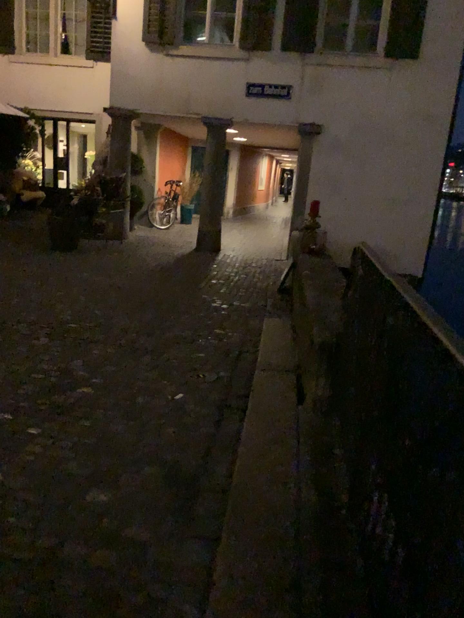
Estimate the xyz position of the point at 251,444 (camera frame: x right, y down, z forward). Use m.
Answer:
(0.10, 0.73, 2.61)

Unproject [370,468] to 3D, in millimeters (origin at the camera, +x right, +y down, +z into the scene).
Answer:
(517, 620, 1904)

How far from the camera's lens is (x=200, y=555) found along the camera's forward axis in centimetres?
189

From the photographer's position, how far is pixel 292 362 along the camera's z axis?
3854 mm

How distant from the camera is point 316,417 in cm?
294

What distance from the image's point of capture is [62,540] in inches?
73.5

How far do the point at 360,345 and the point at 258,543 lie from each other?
973mm

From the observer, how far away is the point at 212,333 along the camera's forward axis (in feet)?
15.2

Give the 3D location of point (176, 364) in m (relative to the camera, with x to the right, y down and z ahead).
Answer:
(-0.41, 0.46, 3.80)

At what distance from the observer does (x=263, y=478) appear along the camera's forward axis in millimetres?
2305

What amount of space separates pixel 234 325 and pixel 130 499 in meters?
2.88

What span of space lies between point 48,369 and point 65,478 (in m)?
1.29

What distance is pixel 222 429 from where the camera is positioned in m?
2.92

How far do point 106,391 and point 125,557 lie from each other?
4.82 feet

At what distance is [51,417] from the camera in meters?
2.78

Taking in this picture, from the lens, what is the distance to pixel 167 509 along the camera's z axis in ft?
6.98
